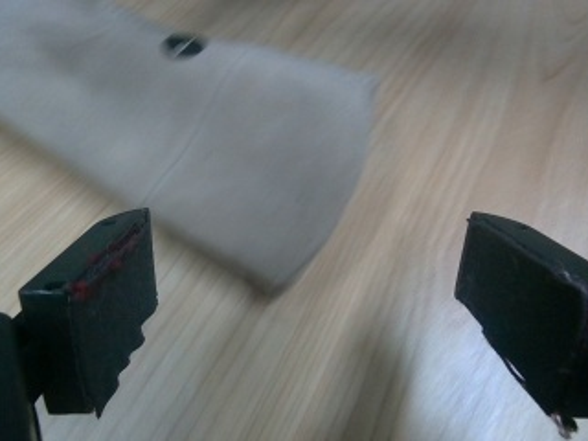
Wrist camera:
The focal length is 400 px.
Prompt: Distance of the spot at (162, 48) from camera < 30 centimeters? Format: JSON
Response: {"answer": true}

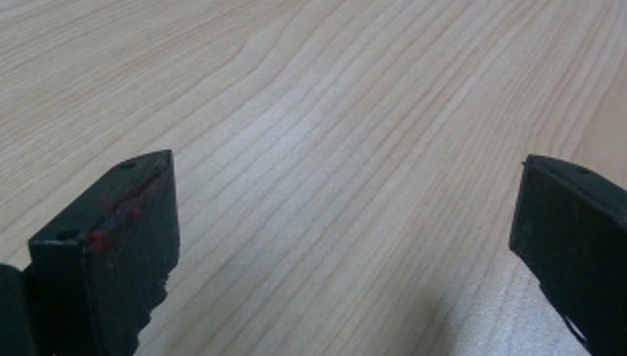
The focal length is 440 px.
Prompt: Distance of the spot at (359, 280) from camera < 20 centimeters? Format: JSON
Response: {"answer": true}

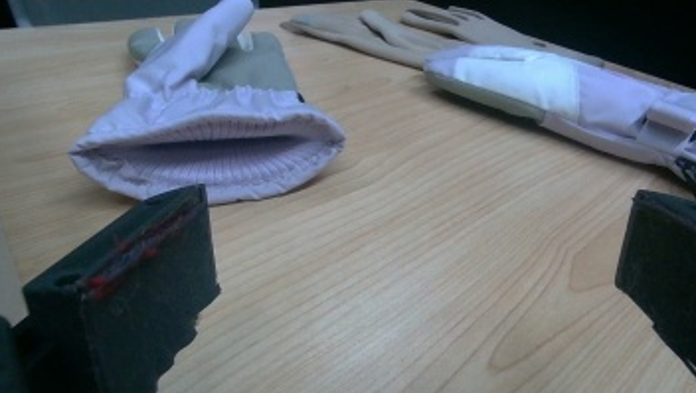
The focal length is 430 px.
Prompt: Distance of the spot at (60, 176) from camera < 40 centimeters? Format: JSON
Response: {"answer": true}

